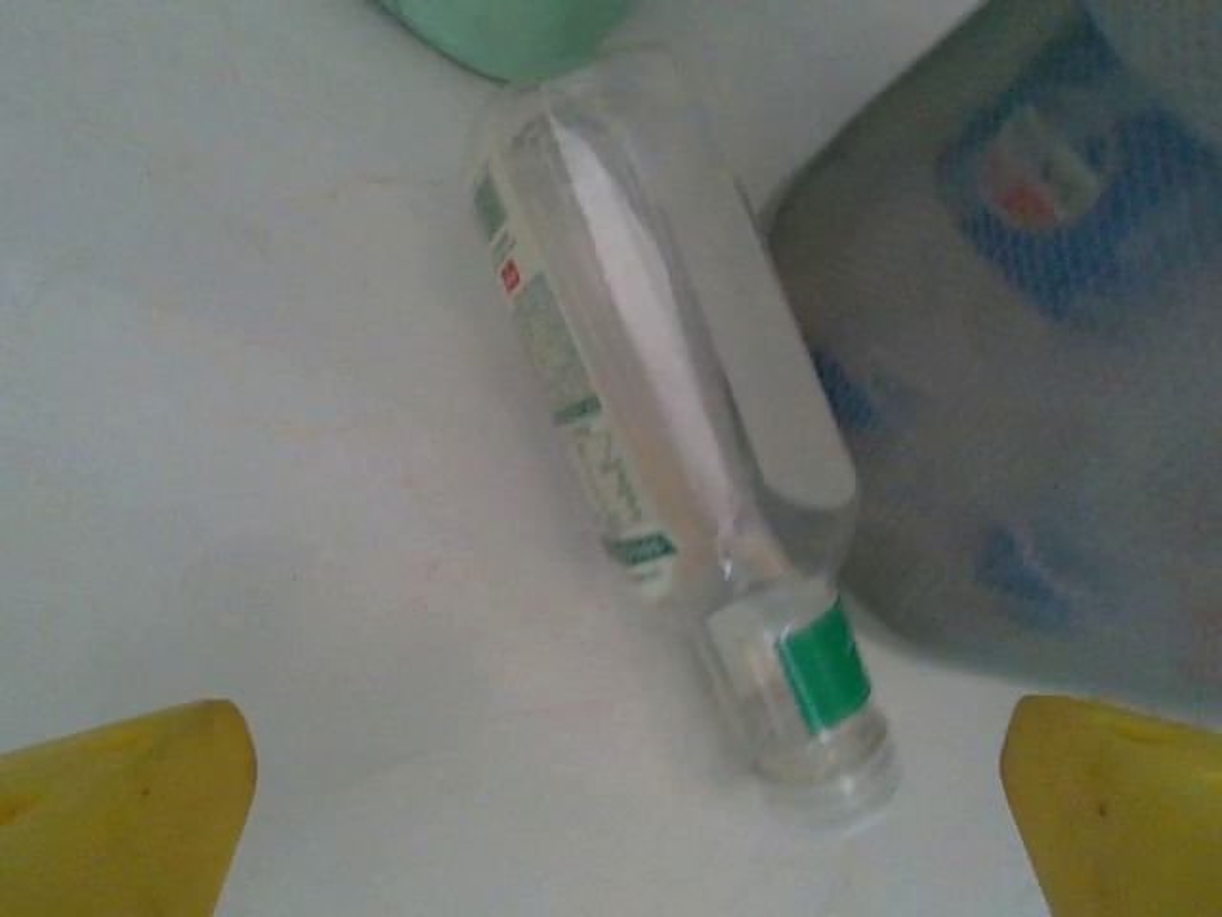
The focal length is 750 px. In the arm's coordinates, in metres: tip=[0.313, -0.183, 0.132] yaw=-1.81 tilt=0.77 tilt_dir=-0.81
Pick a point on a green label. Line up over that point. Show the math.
Green label: at (825, 673)
Where the gripper would land: (418, 663)
Gap right in the picture ≈ 0.090 m
Gap up in the picture ≈ -0.003 m
Picture right, in the arm's axes = (cos(yaw), sin(yaw)) = (cos(-1.81), sin(-1.81)) = (-0.237, -0.972)
Picture up, in the arm's axes = (-sin(yaw), cos(yaw)) = (0.972, -0.237)
Move = gap right × picture right + gap up × picture up = 0.090 × (-0.237, -0.972) + (-0.003) × (0.972, -0.237) = (-0.024, -0.087) m
Target = tip + move = (0.313, -0.183) + (-0.024, -0.087) = (0.289, -0.270) m
Distance to move = √((-0.024)² + (-0.087)²) = 0.090 m
Lined up to begin with (within 0.02 m)? 0.090 ≥ 0.02, so no
